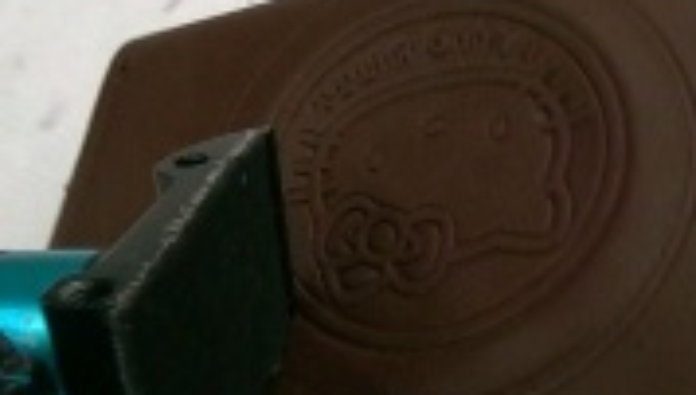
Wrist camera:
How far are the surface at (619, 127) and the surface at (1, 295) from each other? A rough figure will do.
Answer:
7cm or so.
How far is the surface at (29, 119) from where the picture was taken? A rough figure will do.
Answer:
18cm or so.
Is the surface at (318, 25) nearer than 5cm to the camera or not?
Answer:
No.
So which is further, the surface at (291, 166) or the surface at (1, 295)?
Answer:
I'd go with the surface at (291, 166).
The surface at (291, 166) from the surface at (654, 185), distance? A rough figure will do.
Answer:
About 5cm.
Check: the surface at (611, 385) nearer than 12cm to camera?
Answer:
Yes.
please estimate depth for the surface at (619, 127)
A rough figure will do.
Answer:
Its depth is about 10cm.
